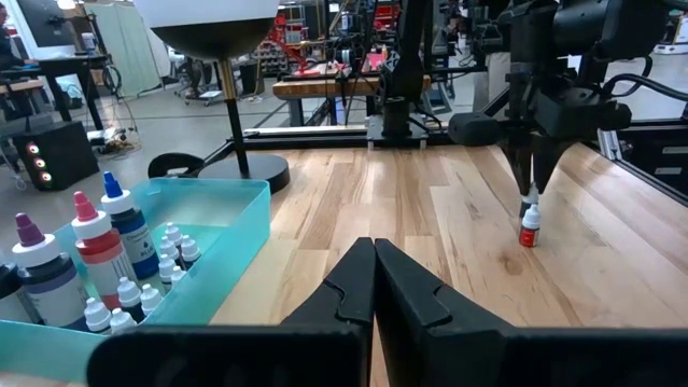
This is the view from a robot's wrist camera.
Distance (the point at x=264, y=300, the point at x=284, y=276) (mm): 38
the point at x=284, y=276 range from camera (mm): 372
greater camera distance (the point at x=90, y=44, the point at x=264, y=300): point at x=90, y=44
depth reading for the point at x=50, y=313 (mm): 284
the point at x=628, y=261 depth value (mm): 357
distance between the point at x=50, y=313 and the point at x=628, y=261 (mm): 544
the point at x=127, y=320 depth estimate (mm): 279
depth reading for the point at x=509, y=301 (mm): 315
